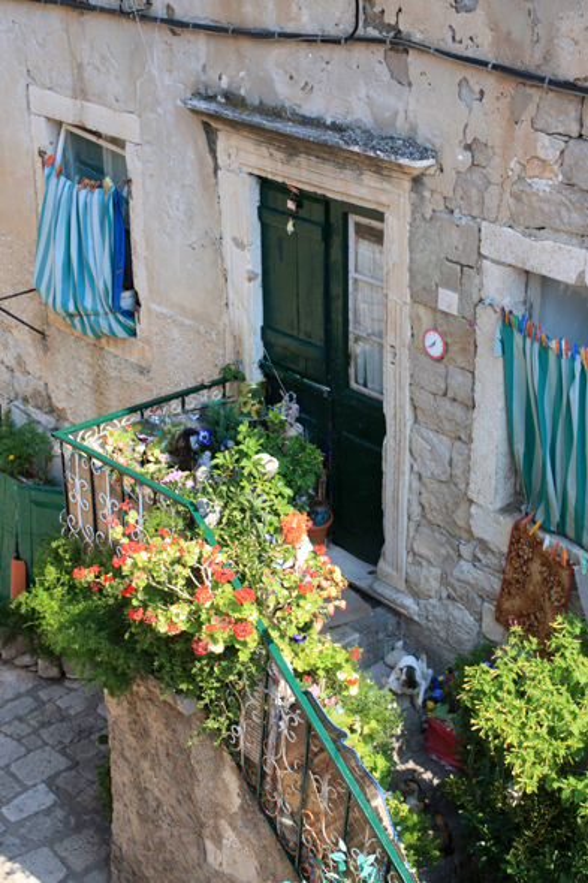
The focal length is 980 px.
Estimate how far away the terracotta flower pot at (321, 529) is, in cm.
616.0
